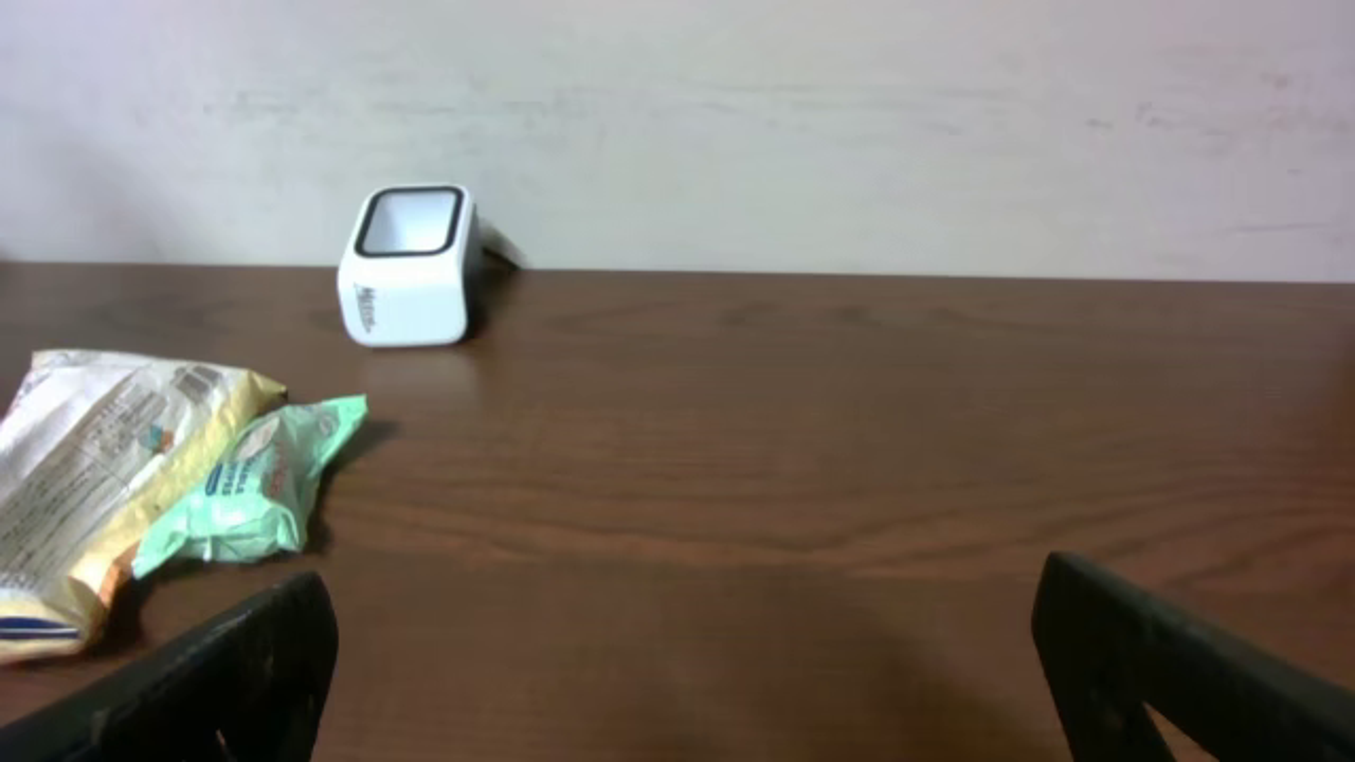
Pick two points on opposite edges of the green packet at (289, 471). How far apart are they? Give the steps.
Actual span ≈ 11.0 cm
Edge pixels: (204, 560), (364, 396)
Span in the image = √((364 - 204)² + (560 - 396)²) = 229 px
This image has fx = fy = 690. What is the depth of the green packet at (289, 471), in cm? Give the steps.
Depth = focal length · actual span / span in the image = 690 · 11.0 / 229 = 33.1 cm
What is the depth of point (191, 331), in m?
0.532
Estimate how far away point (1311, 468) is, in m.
0.367
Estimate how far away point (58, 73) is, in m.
0.561
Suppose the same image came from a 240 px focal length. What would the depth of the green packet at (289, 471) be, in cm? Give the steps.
Depth = focal length · actual span / span in the image = 240 · 11.0 / 229 = 11.5 cm
